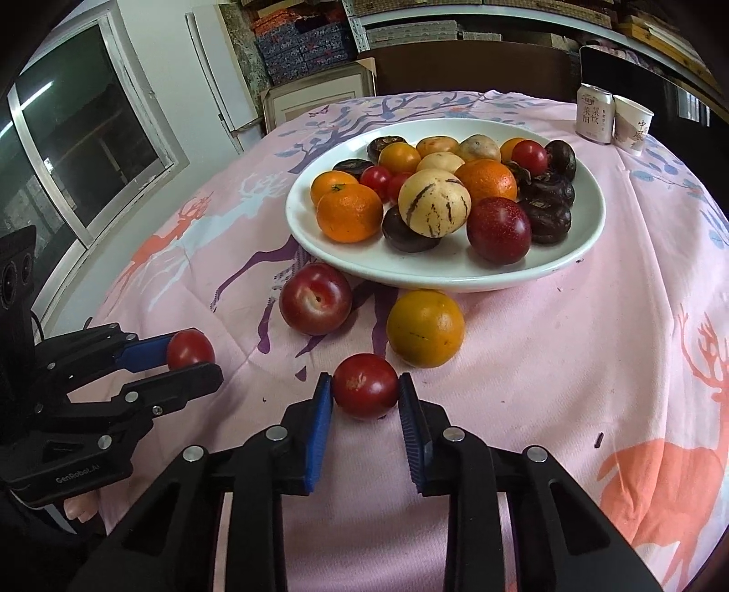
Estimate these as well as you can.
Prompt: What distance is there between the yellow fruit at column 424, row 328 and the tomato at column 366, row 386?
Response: 3.6 cm.

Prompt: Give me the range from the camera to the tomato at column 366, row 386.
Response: 10.9 cm.

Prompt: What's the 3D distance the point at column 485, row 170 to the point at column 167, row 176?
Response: 138.2 cm.

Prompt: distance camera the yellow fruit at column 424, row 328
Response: 12.1 cm.

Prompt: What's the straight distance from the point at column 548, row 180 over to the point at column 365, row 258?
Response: 15.6 cm.

